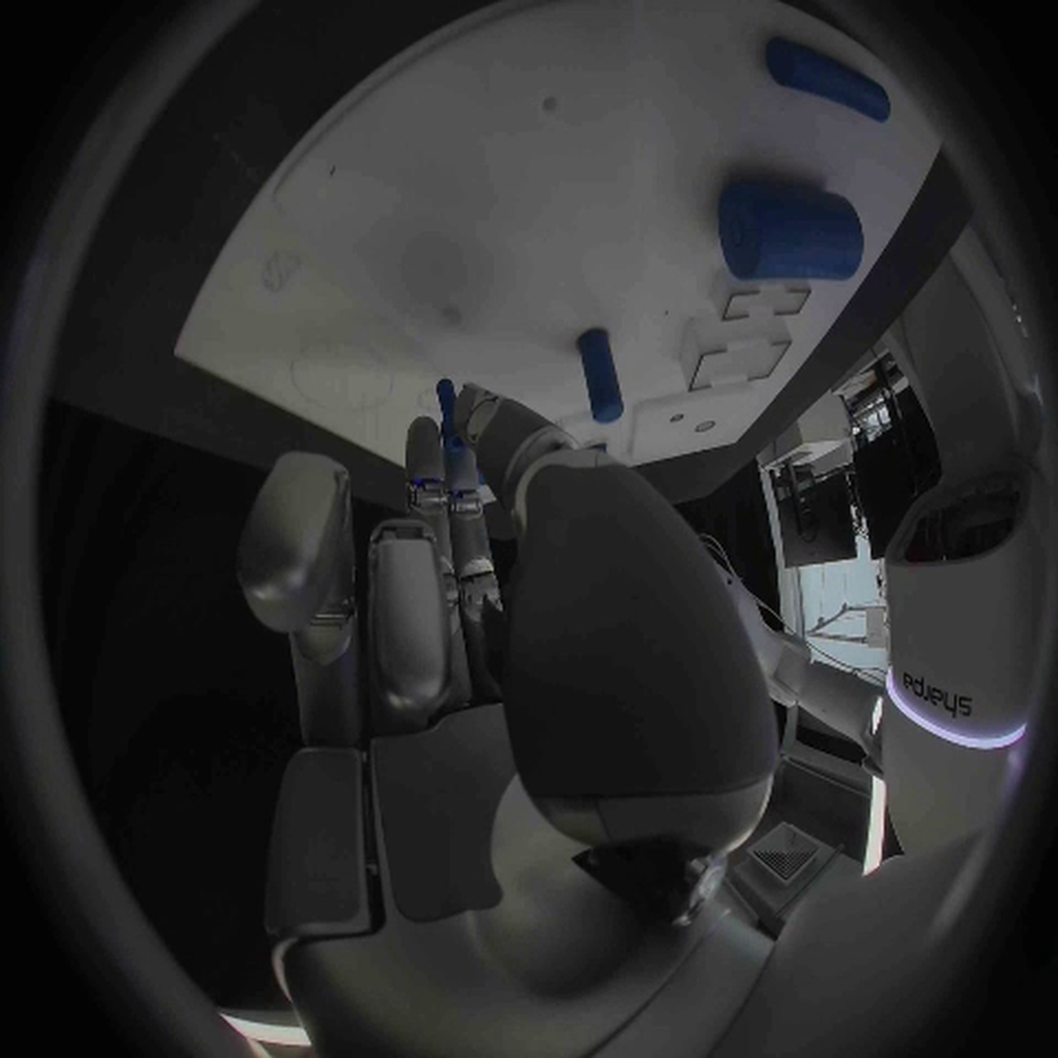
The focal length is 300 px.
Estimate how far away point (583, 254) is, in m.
0.093
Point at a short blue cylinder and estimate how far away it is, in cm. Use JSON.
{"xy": [605, 391], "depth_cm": 12.7}
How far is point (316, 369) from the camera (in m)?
0.131
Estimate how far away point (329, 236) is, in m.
0.065
